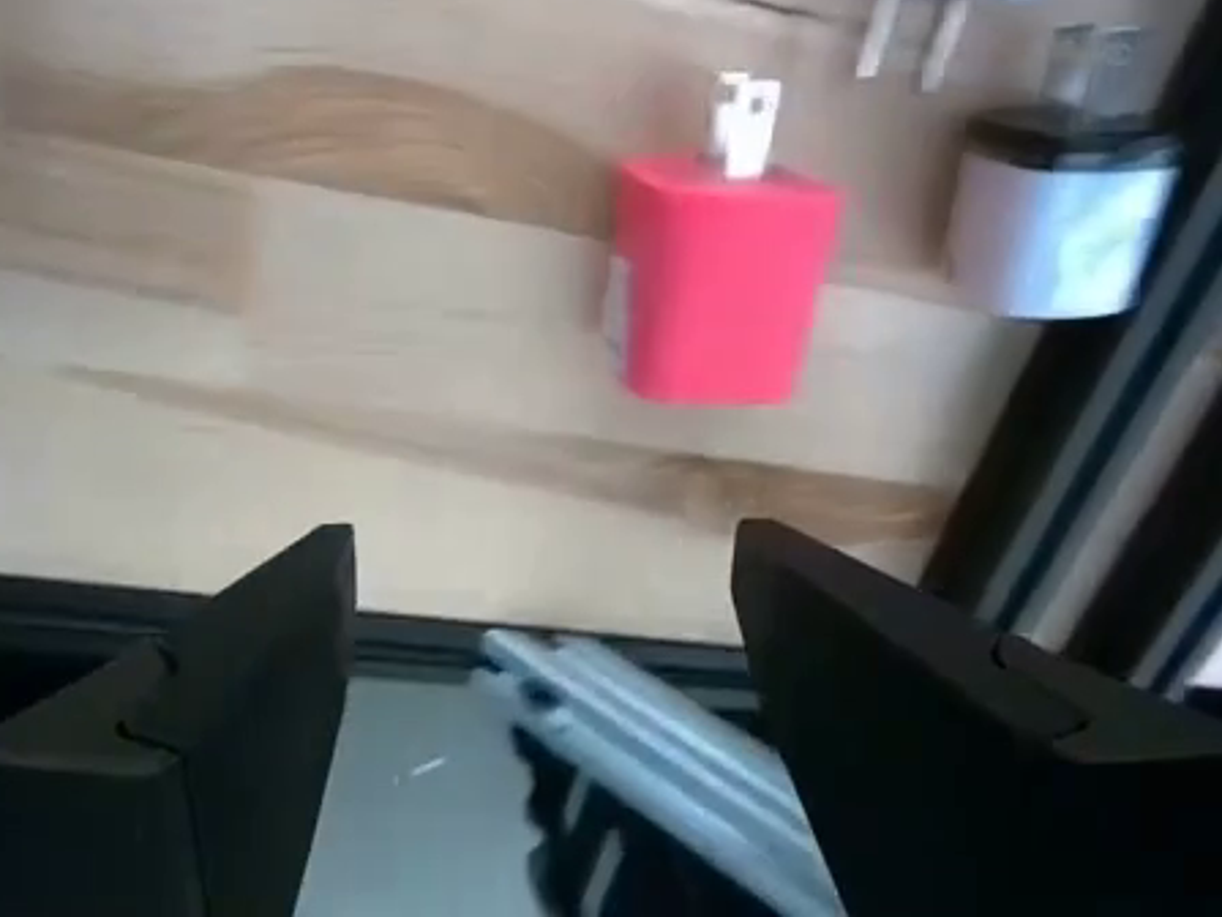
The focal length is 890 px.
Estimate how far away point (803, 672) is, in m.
0.09
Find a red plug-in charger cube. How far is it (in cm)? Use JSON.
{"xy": [724, 244], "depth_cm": 15.4}
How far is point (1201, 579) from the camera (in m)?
0.22
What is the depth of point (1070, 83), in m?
0.17
